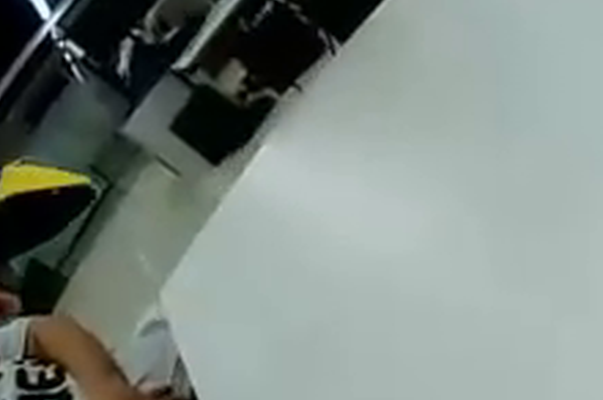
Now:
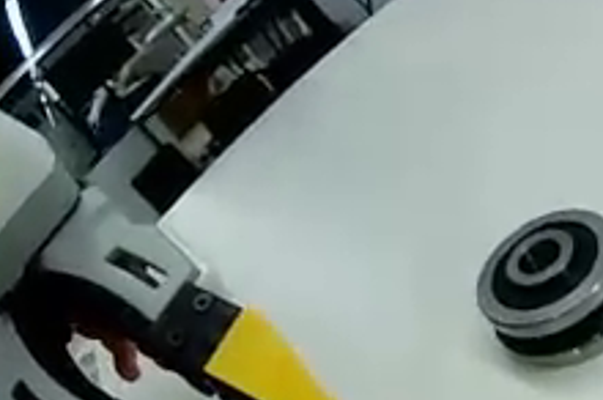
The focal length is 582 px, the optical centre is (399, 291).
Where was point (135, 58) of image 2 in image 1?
[159, 4]
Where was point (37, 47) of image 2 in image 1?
[54, 8]
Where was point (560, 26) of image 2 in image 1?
out of view
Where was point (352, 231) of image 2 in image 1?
[583, 229]
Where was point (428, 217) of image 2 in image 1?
out of view
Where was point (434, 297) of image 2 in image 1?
out of view
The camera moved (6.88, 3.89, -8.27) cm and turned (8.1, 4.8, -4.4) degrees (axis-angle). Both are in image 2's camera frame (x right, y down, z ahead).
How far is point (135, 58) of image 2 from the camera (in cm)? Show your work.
Match in image 1: (159, 4)
Lens distortion: too large to triangulate
Depth by eye: about 349.2 cm
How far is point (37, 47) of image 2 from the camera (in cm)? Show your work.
Match in image 1: (54, 8)
Lens distortion: too large to triangulate
Depth by eye: about 432.1 cm
